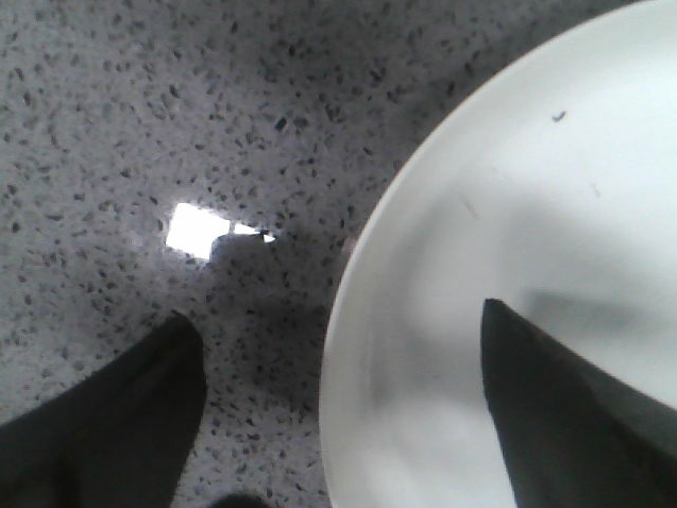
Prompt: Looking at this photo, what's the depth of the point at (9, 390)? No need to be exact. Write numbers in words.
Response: fourteen centimetres

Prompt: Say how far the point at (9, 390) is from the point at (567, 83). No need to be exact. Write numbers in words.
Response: sixteen centimetres

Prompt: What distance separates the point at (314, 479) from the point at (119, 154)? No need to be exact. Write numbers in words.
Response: ten centimetres

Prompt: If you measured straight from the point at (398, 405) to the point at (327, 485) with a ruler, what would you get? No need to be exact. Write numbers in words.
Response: three centimetres

